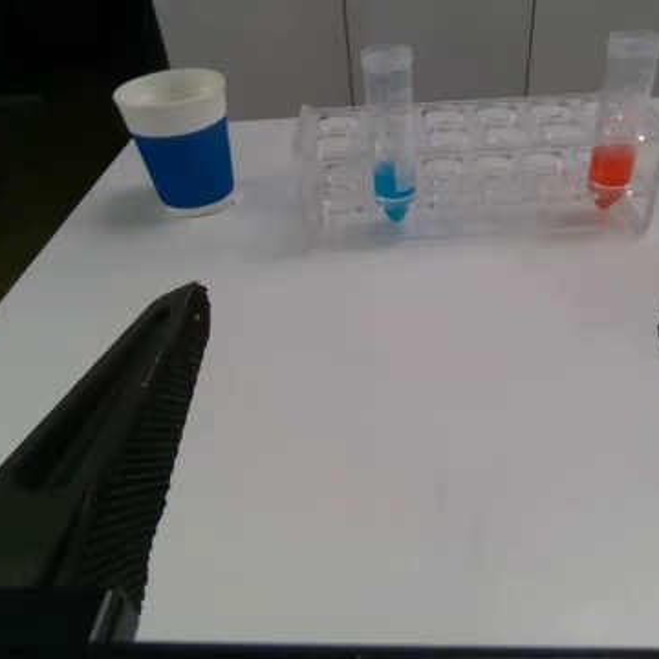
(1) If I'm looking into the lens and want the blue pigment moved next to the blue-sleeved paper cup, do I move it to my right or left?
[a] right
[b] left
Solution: a
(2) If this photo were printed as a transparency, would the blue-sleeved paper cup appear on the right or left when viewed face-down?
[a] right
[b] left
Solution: a
